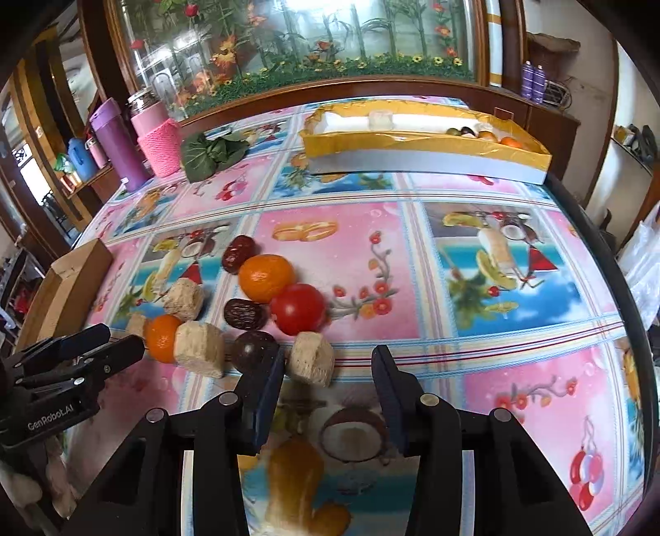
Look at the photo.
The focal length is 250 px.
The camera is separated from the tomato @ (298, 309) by 13.2 centimeters.
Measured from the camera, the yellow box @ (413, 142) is 20.4 centimeters away.
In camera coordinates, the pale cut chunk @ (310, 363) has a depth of 11.7 centimeters.
